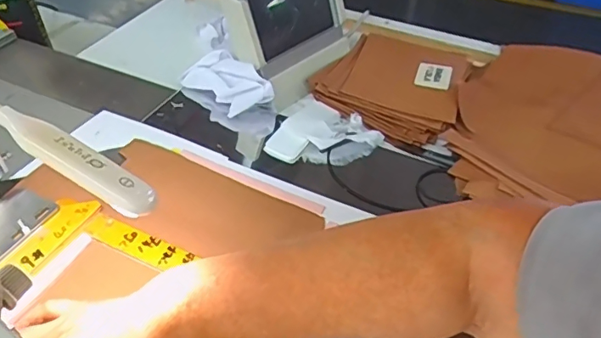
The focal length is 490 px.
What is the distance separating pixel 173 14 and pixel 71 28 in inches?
11.94

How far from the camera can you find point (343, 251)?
1.047 ft

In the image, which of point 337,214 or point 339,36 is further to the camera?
point 339,36

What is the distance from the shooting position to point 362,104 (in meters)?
0.571

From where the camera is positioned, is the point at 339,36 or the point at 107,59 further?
the point at 107,59

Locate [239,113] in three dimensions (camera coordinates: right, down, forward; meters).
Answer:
(-0.071, -0.065, 0.575)

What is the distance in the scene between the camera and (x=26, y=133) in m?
0.291

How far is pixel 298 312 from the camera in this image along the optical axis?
316 millimetres

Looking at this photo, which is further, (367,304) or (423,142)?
(423,142)

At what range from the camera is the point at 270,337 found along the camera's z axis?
0.325m

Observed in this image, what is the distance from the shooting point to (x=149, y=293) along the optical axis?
13.19 inches

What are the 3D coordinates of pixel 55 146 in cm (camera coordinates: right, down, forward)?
(-14.7, -1.3, 29.4)

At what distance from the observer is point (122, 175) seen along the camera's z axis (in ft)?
0.989

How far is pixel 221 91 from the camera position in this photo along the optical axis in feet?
1.879

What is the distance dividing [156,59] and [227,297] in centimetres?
64.6

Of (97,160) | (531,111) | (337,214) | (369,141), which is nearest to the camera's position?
(97,160)

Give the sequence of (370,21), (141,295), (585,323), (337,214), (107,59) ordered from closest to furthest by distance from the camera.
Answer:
(585,323) < (141,295) < (337,214) < (370,21) < (107,59)

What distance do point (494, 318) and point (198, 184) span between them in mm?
301

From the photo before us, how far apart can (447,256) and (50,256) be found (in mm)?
323

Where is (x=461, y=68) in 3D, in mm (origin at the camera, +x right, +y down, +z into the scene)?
(224, -140, 684)

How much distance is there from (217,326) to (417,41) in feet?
1.835

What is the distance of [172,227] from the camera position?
448 millimetres

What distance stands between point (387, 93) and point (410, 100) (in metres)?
0.031
